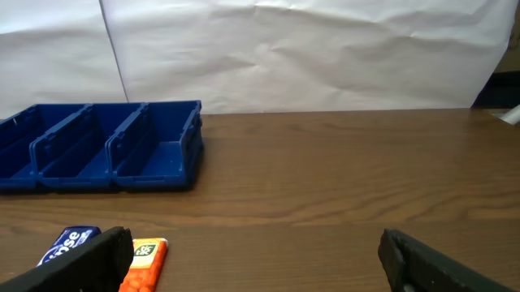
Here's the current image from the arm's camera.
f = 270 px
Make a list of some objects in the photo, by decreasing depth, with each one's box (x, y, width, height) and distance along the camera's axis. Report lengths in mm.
white paper sheet: [102, 0, 414, 113]; 542 mm
white paper sheet: [0, 0, 126, 119]; 533 mm
blue plastic bin: [107, 101, 96, 87]; 491 mm
blue plastic bin: [0, 105, 84, 84]; 423 mm
blue plastic bin: [30, 103, 111, 85]; 409 mm
dark blue box: [37, 225, 65, 41]; 282 mm
orange candy box: [119, 238, 48, 54]; 273 mm

